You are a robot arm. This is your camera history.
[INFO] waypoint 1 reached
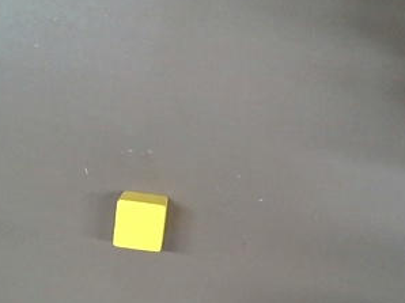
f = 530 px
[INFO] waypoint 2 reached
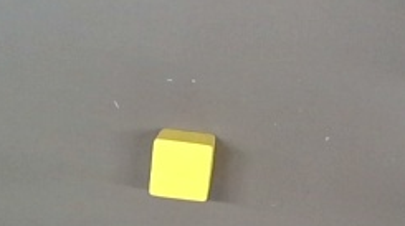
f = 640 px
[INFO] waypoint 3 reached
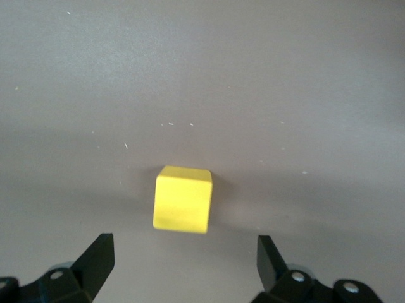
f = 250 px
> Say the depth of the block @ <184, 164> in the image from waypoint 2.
about 541 mm
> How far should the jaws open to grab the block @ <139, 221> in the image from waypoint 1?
about 53 mm
